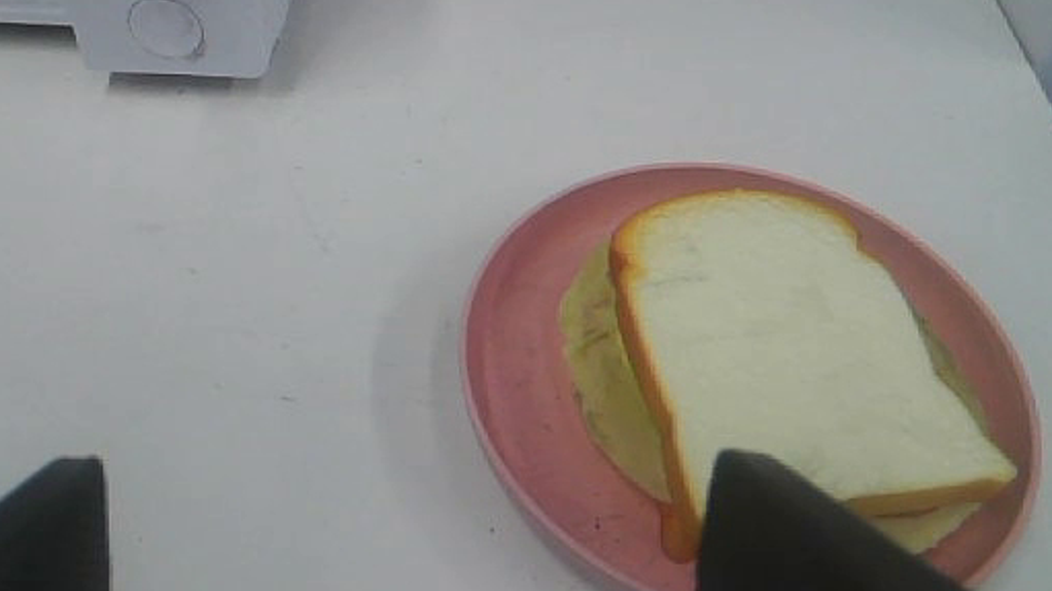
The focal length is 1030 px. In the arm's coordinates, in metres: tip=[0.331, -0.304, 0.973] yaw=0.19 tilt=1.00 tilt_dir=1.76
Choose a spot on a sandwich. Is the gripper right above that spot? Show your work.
Sandwich: pixel (787, 373)
Going straight down, the gripper lands: below the image
Gap right in the image ~ 0.139 m
Gap up in the image ~ 0.136 m
Image right, in the arm's axes = (cos(yaw), sin(yaw)) = (cos(0.19), sin(0.19)) = (0.982, 0.189)
Image up, in the arm's axes = (-sin(yaw), cos(yaw)) = (-0.189, 0.982)
Move = gap right * image right + gap up * image up = 0.139 * (0.982, 0.189) + 0.136 * (-0.189, 0.982) = (0.111, 0.160) m
Target = tip + move = (0.331, -0.304) + (0.111, 0.160) = (0.442, -0.144) m
Distance to move = sqrt(0.111**2 + 0.160**2) = 0.195 m
Lined up (within 0.02 m)? 0.195 >= 0.02, so no
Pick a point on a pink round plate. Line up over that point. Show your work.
Pink round plate: pixel (513, 386)
Going straight down, the gripper lands: below the image
Gap right in the image ~ 0.050 m
Gap up in the image ~ 0.156 m
Image right, in the arm's axes = (cos(yaw), sin(yaw)) = (cos(0.19), sin(0.19)) = (0.982, 0.189)
Image up, in the arm's axes = (-sin(yaw), cos(yaw)) = (-0.189, 0.982)
Move = gap right * image right + gap up * image up = 0.050 * (0.982, 0.189) + 0.156 * (-0.189, 0.982) = (0.020, 0.163) m
Target = tip + move = (0.331, -0.304) + (0.020, 0.163) = (0.351, -0.141) m
Distance to move = sqrt(0.020**2 + 0.163**2) = 0.164 m
Lined up to begin with (within 0.02 m)? 0.164 >= 0.02, so no
